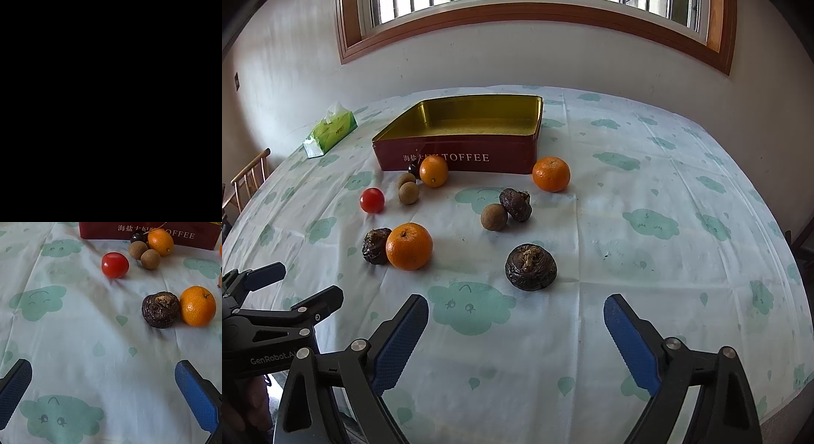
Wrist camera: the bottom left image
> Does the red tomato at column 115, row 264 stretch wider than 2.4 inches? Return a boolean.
false
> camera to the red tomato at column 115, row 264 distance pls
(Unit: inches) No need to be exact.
7 inches
